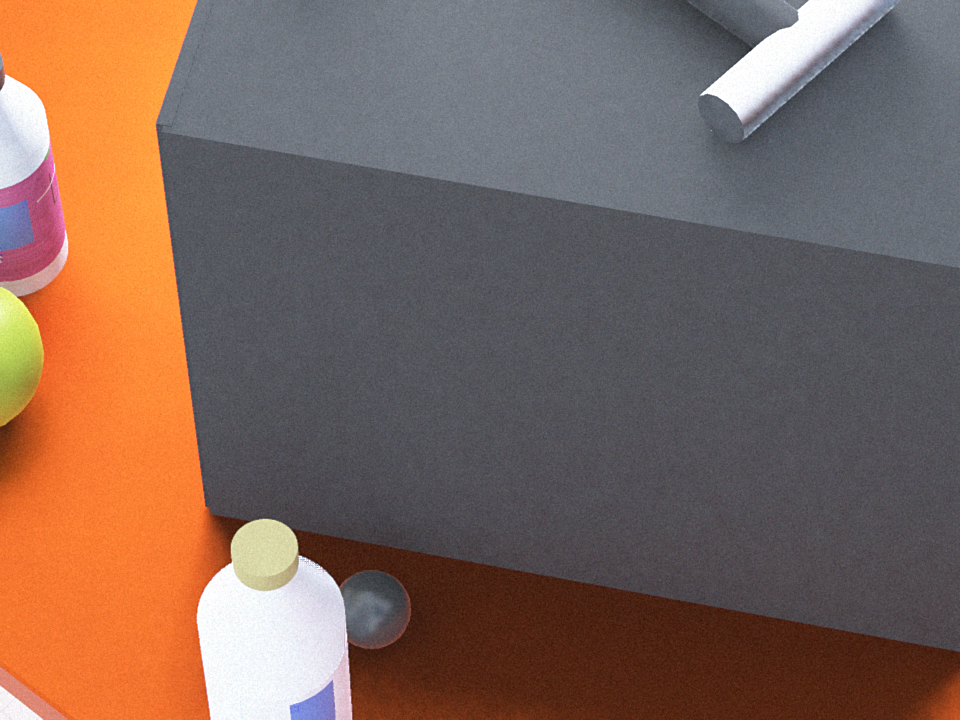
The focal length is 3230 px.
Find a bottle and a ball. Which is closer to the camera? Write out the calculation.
Bottle: at (274, 633), depth ≈ 146.7 cm
Ball: at (374, 609), depth ≈ 161.9 cm
Comparison: 146.7 < 161.9
Closer: bottle
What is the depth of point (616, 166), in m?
1.41
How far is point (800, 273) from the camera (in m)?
1.41
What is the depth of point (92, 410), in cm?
172.9
